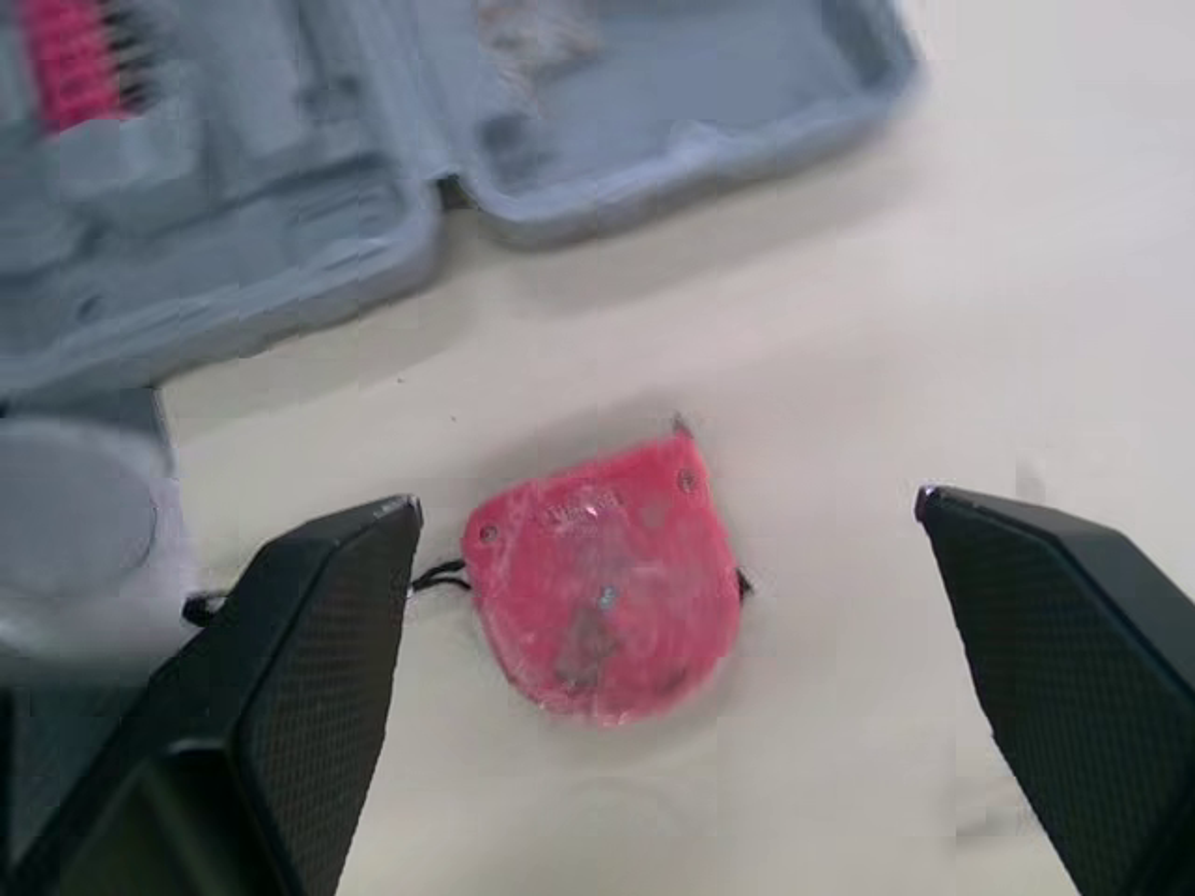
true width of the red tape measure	5.6 centimetres
